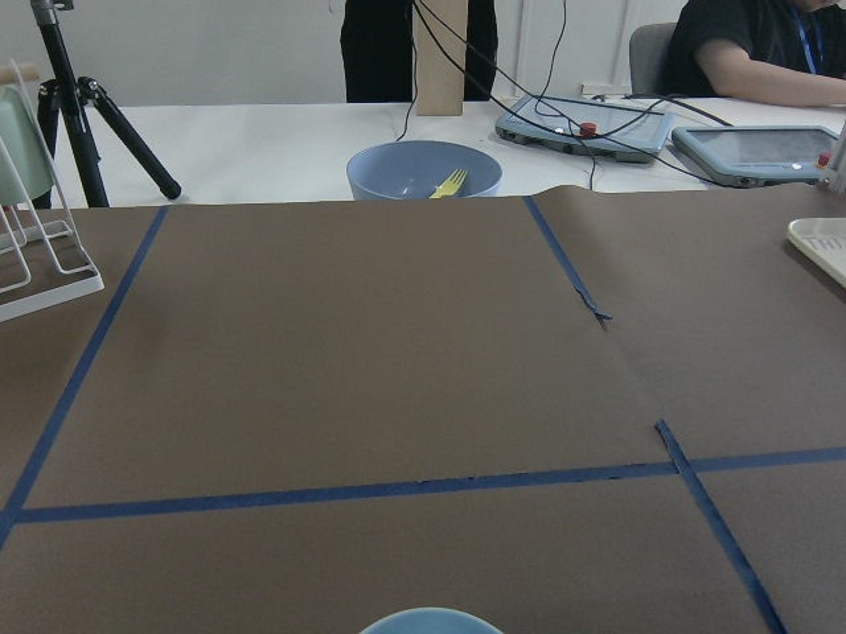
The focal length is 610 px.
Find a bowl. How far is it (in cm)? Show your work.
Position in the image: (398, 171)
Edge pixels: (346, 169), (501, 169)
Size in pixels = 501 - 346 = 155 px
True size ≈ 19.6 cm
Distance from the camera = focal length · true size / size in pixels = 610 · 19.6 / 155 = 77.1 cm
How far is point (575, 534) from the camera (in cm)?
34.7
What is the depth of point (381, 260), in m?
0.579
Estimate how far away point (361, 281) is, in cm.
54.9
